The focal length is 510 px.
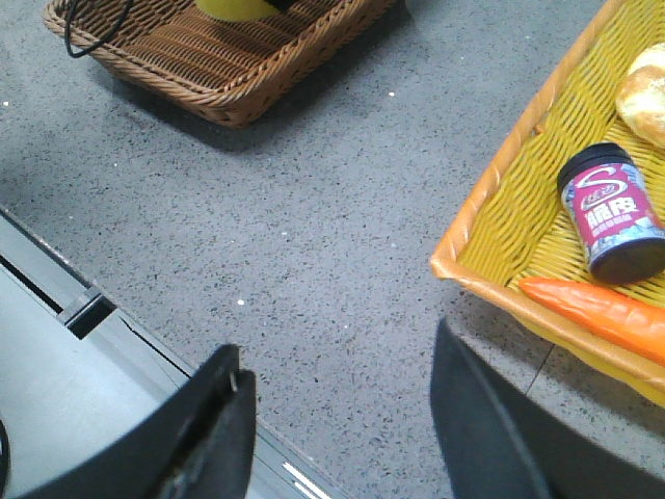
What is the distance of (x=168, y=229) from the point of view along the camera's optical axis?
1.269ft

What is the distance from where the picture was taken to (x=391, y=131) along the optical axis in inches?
17.17

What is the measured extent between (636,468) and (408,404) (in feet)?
0.767

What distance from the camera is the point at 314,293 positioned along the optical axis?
1.129 feet

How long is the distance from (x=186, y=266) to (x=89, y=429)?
0.952 ft

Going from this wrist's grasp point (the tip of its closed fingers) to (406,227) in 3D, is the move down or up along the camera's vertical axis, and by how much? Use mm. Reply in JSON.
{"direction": "up", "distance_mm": 39}

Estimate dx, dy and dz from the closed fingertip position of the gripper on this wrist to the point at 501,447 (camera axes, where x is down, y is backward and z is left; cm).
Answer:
(0.3, 3.0, -2.6)

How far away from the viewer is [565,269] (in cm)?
32.9

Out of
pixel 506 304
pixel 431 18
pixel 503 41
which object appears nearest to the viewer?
pixel 506 304

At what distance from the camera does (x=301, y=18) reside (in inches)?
20.66

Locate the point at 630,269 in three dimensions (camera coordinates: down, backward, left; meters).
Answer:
(0.019, -0.304, -0.177)

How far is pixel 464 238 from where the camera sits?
282mm

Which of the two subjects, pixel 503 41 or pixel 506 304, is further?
pixel 503 41

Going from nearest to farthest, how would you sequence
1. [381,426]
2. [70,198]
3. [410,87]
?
[381,426] → [70,198] → [410,87]

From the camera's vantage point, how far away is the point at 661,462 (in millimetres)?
65

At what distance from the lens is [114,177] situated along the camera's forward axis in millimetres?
425

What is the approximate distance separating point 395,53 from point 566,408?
0.463 m

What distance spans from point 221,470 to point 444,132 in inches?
14.99

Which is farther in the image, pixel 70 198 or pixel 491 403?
pixel 70 198

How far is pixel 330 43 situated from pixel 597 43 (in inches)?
8.45

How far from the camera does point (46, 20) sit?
45.3cm

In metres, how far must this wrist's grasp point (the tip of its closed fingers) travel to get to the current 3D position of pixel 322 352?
0.205

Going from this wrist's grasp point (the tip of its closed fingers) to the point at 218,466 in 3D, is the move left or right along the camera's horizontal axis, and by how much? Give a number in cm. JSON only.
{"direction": "left", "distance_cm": 2.3}

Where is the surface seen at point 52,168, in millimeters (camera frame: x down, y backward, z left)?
(-58, -436, 234)

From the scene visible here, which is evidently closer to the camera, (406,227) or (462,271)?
(462,271)

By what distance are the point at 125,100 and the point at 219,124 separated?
0.377 ft

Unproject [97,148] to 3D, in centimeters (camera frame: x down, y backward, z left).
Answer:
(-7.7, -44.8, 20.2)
